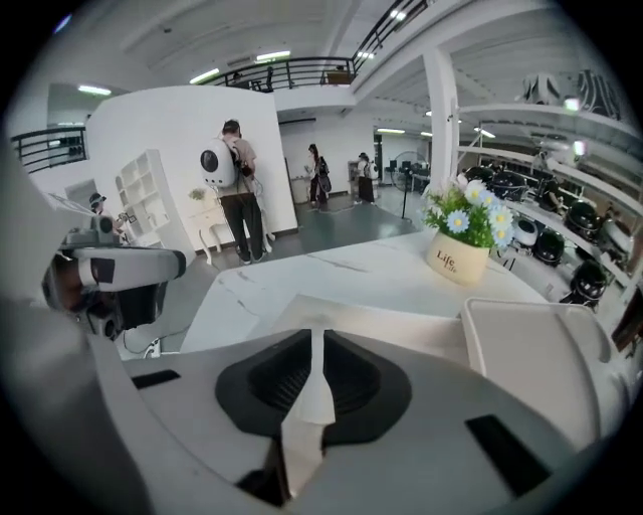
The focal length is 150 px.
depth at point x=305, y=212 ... 3.50 metres
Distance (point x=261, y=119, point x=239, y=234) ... 1.59 metres
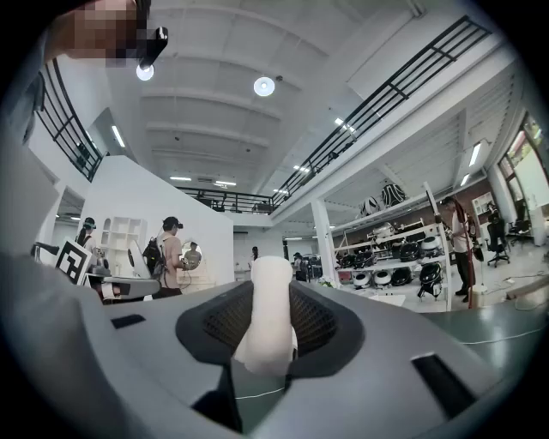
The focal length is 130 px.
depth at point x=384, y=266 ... 1.58 metres
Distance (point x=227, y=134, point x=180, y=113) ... 2.17 metres
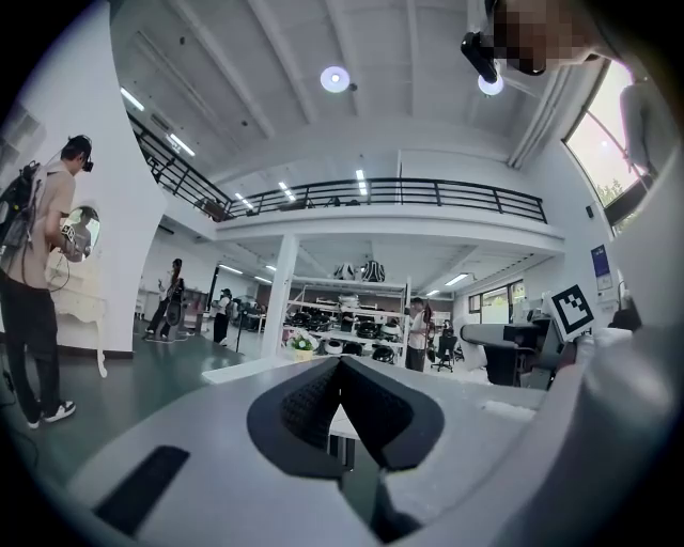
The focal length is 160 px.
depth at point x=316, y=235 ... 2.77 metres
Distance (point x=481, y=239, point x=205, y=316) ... 7.05 metres
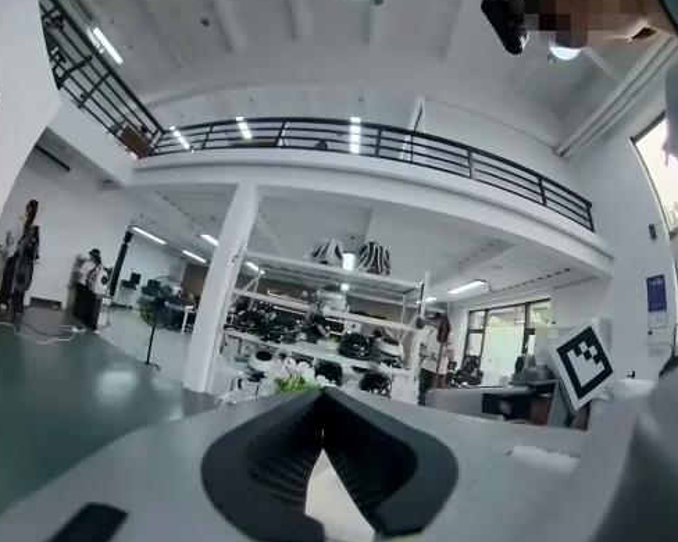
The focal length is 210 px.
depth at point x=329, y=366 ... 2.15 metres
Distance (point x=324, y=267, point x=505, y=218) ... 2.12 metres
